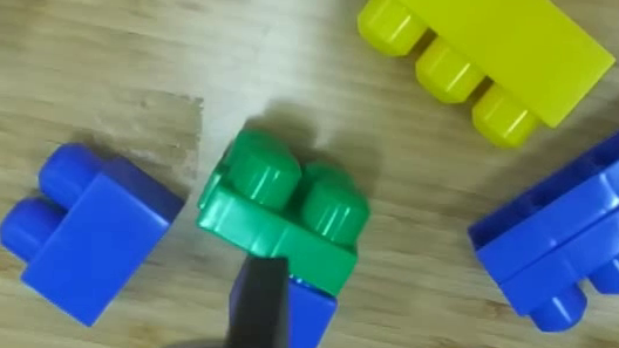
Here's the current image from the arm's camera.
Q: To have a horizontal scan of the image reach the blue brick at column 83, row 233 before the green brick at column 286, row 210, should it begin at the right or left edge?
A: Left.
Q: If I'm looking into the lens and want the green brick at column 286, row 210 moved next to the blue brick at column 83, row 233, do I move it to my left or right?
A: Right.
